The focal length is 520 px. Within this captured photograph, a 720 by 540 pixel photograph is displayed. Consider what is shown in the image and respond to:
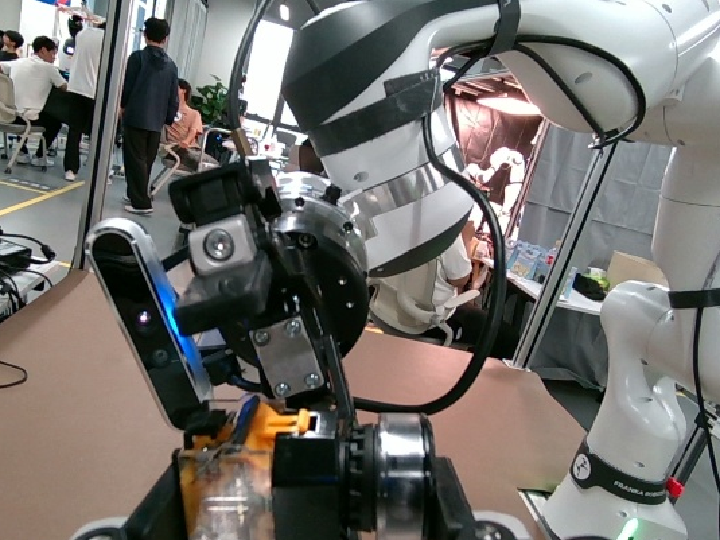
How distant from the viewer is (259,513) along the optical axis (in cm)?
13.1

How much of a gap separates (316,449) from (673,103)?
0.580 metres

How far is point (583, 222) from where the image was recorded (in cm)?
150.5

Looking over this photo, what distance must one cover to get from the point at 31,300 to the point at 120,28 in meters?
0.625

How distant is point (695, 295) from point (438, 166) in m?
0.454

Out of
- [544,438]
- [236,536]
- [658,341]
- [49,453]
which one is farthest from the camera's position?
[544,438]

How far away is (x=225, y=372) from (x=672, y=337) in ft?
2.083

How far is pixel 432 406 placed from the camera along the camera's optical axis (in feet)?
1.309

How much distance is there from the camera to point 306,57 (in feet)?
1.251

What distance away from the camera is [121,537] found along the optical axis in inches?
4.33

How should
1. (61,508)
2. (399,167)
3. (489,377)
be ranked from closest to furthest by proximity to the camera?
(399,167)
(61,508)
(489,377)

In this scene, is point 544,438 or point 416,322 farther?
point 416,322

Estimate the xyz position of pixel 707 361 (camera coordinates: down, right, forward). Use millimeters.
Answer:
(113, 426, 645)

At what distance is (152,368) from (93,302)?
104.1 cm

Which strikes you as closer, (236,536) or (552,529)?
(236,536)

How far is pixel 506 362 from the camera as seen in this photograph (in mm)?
1500

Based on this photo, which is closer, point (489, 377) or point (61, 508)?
point (61, 508)

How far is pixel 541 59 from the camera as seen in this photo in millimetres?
468

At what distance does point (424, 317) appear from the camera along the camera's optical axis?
2.421 meters

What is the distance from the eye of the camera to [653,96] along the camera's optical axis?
49.0 cm

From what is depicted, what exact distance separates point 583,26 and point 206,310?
17.00 inches

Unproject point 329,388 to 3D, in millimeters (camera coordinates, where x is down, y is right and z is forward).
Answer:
(61, -16, 266)

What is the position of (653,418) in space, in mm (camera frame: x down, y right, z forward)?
(206, 408, 728)
